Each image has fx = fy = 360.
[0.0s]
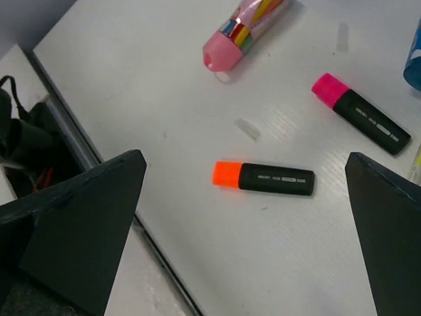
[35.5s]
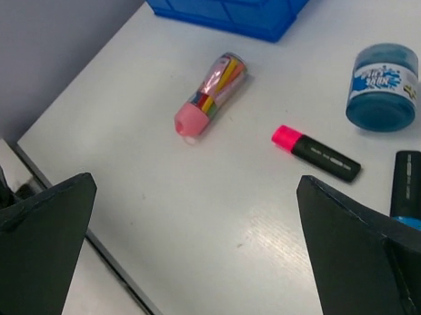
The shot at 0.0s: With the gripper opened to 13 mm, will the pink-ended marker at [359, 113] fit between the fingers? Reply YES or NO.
NO.
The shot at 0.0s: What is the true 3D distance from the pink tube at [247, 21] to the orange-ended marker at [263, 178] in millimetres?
My estimate is 180 mm.
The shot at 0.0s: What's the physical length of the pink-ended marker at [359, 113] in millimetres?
It's about 105 mm long.
